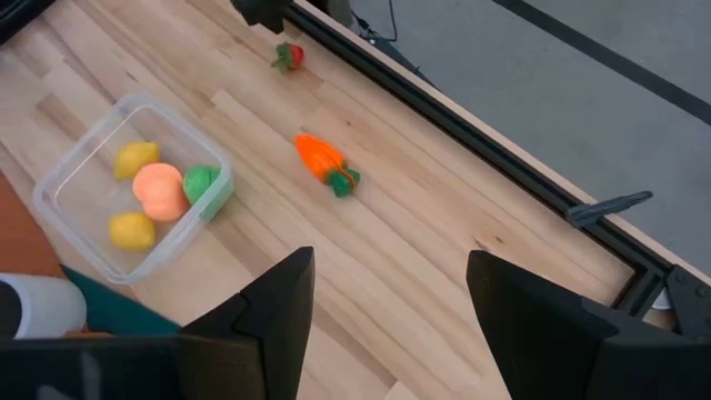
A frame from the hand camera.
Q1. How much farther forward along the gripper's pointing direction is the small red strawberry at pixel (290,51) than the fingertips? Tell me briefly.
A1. Something like 40.1 centimeters.

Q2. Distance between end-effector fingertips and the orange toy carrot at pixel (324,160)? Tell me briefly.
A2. The orange toy carrot at pixel (324,160) is 30.7 centimeters away.

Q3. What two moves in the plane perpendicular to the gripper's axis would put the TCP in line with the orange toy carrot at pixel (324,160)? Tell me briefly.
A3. The gripper should go 4.2 centimeters left and 4.2 centimeters down.

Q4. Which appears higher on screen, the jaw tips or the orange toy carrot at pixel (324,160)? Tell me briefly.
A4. In the picture, the orange toy carrot at pixel (324,160) appears higher than the jaw tips.

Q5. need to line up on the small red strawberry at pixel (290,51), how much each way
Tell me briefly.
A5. The move is 9.0 centimeters left and 7.5 centimeters up.

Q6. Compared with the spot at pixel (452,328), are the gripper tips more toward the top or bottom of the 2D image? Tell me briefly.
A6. The gripper tips are nearer the top of the 2D image than the spot at pixel (452,328).

